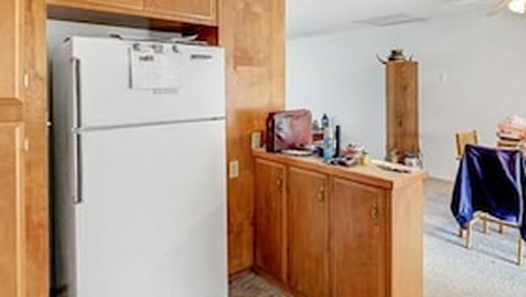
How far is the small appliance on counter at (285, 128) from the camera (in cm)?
261.2
